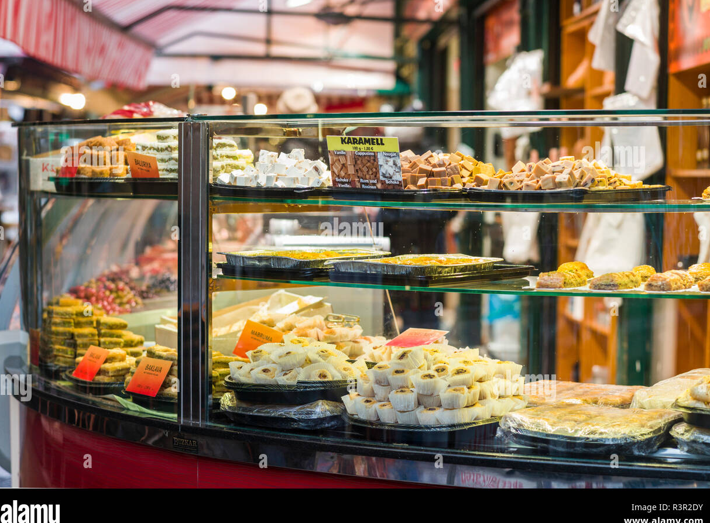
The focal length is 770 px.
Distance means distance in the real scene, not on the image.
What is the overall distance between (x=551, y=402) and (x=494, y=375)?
205 mm

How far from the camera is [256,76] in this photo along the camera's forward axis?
13.3 meters

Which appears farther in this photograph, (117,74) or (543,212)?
(117,74)

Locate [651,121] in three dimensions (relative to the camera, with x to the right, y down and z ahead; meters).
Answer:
(0.90, -0.43, 2.33)

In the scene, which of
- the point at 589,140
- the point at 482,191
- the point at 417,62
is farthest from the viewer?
the point at 417,62

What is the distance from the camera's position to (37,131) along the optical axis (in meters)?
3.20

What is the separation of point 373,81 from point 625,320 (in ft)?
32.5

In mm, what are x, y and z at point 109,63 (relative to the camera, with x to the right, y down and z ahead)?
(-2762, -2231, 8604)

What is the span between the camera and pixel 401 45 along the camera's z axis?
14.5m

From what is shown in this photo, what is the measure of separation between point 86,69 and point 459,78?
4504 mm

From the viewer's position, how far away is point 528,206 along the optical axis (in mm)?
2412

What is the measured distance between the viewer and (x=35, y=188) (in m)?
3.20

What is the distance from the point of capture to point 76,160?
118 inches

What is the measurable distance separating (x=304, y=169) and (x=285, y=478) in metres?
1.02

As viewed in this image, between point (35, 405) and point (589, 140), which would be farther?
point (589, 140)

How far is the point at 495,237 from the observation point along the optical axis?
3.66 meters

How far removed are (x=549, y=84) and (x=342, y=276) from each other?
4.31 meters

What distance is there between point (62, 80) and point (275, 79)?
354 cm

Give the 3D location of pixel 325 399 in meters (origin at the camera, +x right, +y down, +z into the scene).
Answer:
(-0.10, 0.45, 2.53)

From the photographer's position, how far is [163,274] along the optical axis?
455 cm

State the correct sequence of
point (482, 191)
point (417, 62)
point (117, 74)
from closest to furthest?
1. point (482, 191)
2. point (117, 74)
3. point (417, 62)

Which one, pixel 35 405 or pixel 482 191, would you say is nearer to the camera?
pixel 482 191

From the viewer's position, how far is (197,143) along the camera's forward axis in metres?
2.54
